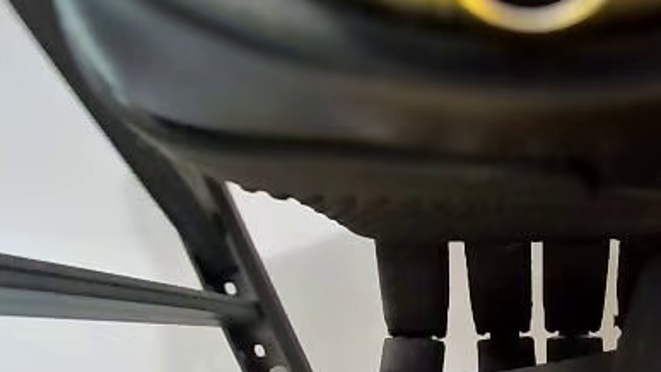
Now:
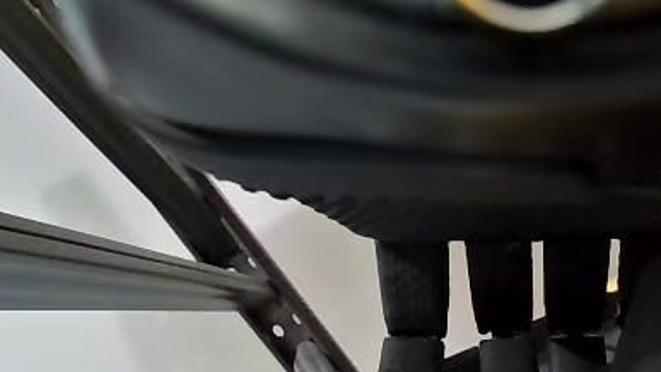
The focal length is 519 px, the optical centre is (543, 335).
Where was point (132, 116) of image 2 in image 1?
on the gripper
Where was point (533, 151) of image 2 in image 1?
on the gripper
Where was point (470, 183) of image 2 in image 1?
on the gripper
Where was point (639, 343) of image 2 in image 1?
on the gripper
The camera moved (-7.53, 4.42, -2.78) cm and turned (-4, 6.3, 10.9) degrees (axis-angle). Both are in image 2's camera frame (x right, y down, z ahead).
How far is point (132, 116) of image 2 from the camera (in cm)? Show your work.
In image 1: it moves with the camera, so can't triangulate
Estimated depth ≈ 5.4 cm
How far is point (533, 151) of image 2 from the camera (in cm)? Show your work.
In image 1: it moves with the camera, so can't triangulate
Estimated depth ≈ 5.6 cm
